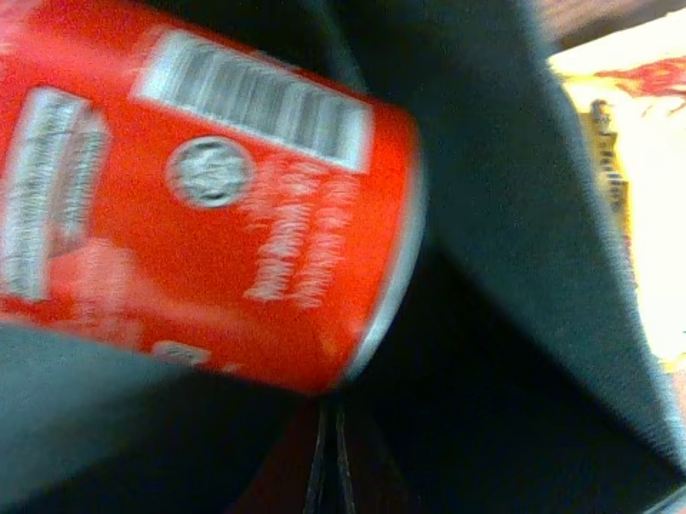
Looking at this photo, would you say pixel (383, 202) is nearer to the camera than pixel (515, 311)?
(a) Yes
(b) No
(a) Yes
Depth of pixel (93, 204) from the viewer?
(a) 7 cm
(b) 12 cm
(a) 7 cm
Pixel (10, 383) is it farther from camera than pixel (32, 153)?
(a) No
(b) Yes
(b) Yes
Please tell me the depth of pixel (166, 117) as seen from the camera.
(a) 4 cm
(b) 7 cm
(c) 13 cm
(b) 7 cm
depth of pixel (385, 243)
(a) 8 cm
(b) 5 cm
(a) 8 cm
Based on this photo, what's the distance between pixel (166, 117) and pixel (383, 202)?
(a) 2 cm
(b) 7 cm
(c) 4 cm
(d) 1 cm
(c) 4 cm
